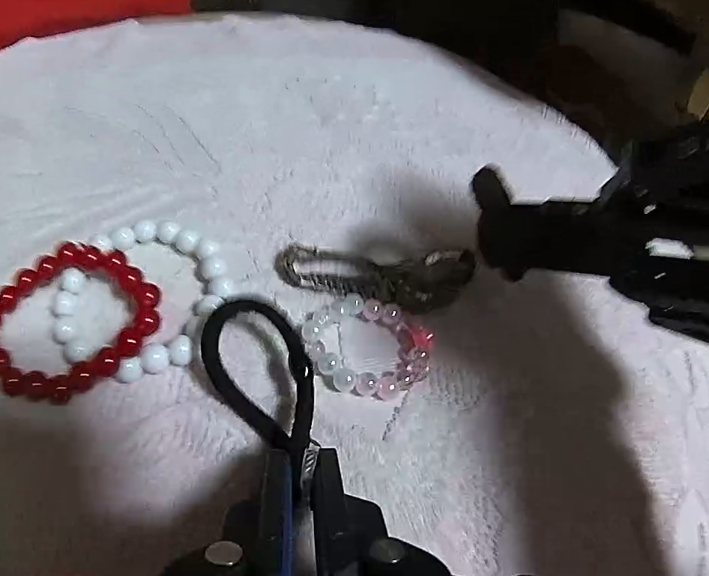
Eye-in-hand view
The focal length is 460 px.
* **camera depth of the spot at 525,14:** 26.7 inches.
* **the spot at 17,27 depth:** 16.5 inches.
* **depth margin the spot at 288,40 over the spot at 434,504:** 10.4 inches.
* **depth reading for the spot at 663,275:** 6.1 inches.
